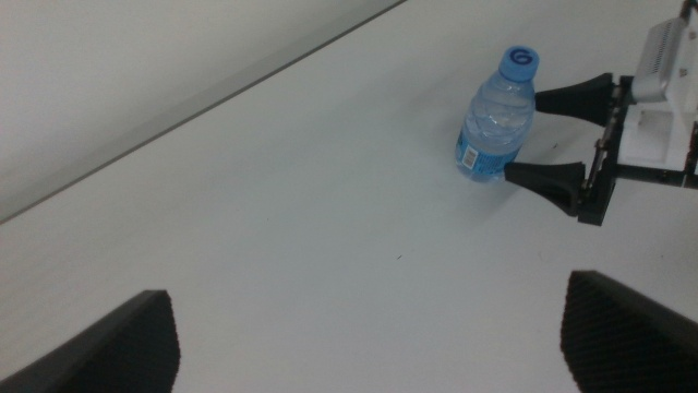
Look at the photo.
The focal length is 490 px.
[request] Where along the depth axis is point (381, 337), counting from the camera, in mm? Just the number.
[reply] 473
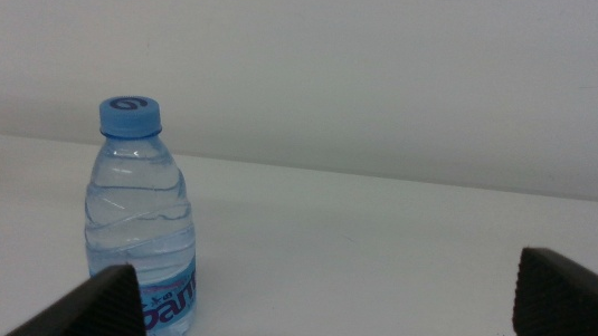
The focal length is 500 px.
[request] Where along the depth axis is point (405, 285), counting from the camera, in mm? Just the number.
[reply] 418
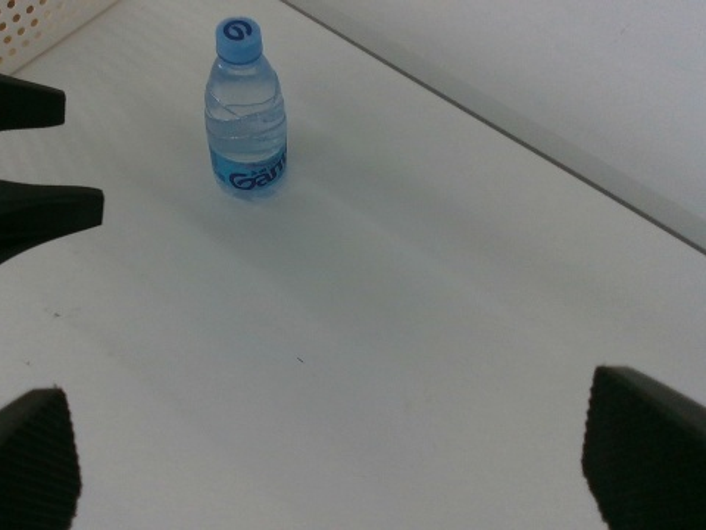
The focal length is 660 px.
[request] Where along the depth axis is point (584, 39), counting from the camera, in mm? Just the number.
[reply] 593
